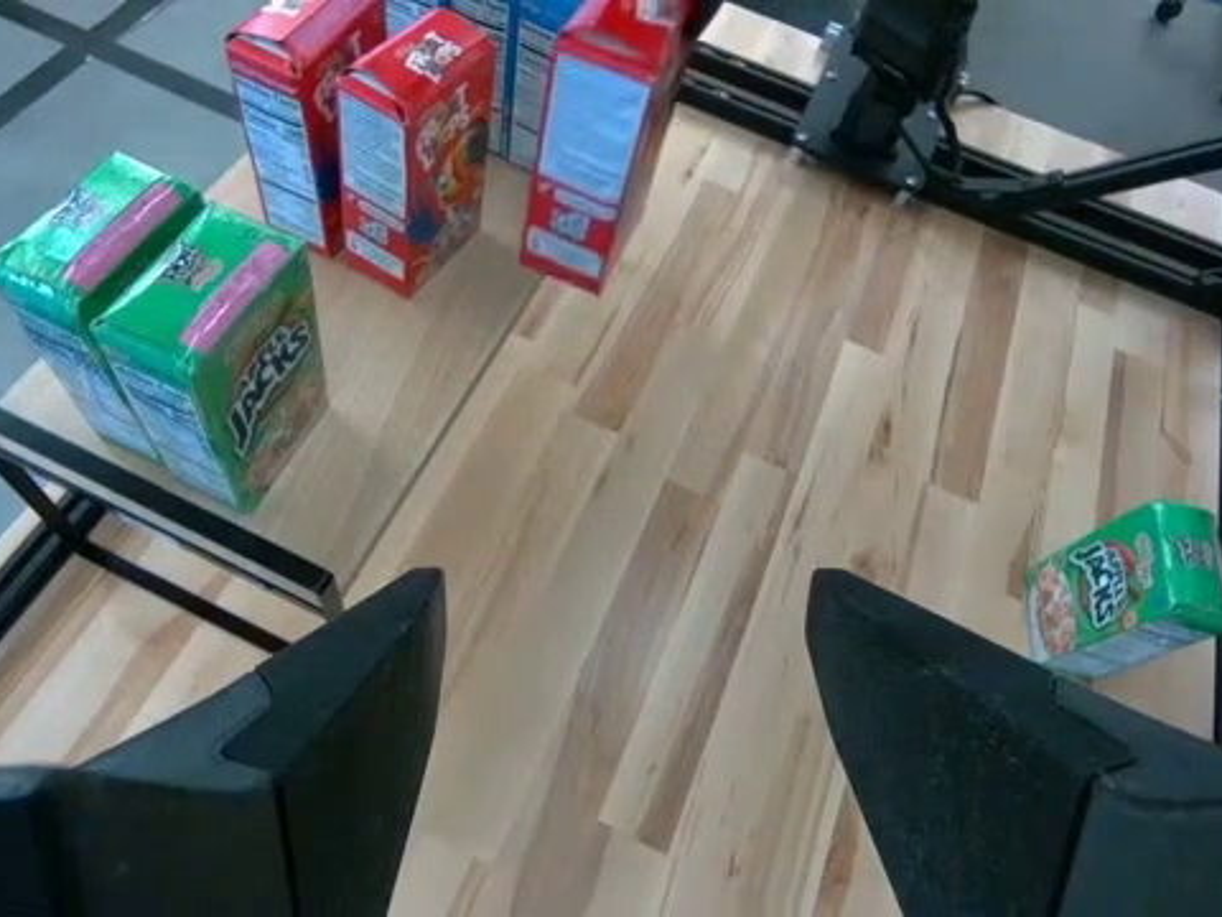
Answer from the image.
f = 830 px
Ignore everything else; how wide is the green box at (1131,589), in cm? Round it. 8 centimeters
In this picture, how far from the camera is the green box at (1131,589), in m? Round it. 0.49 meters
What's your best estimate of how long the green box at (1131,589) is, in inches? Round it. 5 inches
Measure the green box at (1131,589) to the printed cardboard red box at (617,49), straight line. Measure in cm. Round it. 43 centimeters
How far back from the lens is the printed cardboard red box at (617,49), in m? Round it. 0.29 meters
